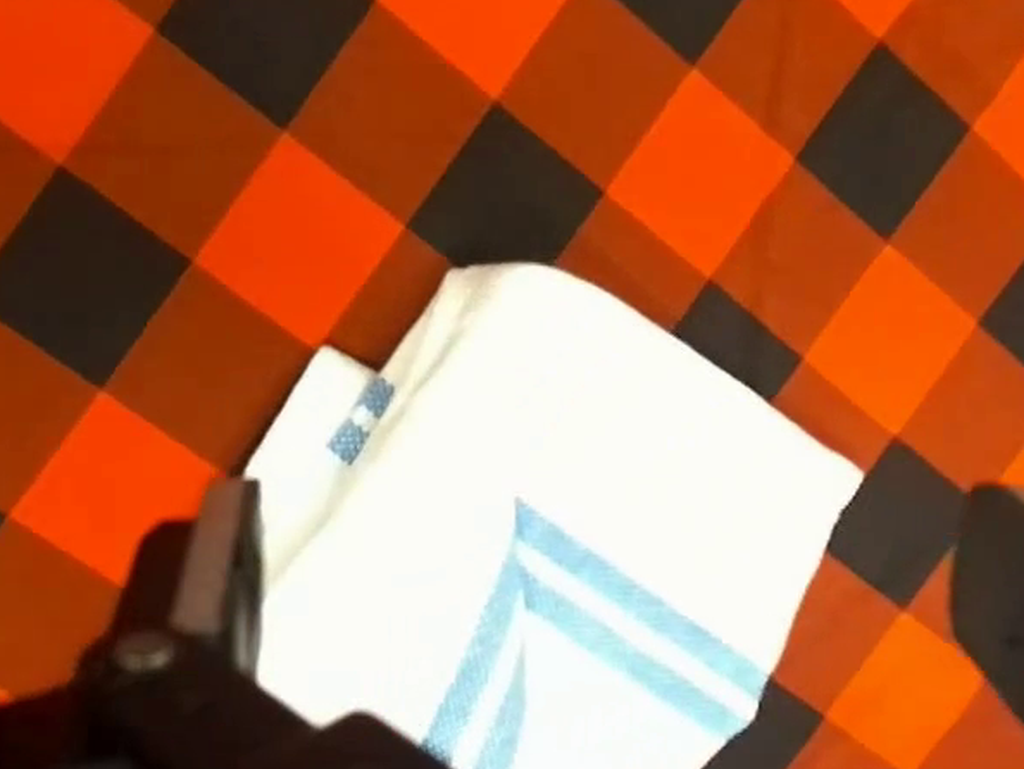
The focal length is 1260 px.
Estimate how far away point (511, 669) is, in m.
0.32
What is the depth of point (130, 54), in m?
0.31
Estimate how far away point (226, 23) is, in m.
0.31
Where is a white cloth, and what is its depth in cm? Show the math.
Location: (550, 507)
Endpoints: (274, 421), (778, 653)
Size in the image = √((778 − 274)² + (653 − 421)²) = 555 px
True size ≈ 15.2 cm
Depth = focal length × true size ÷ size in the image = 1260 × 15.2 ÷ 555 = 34.5 cm
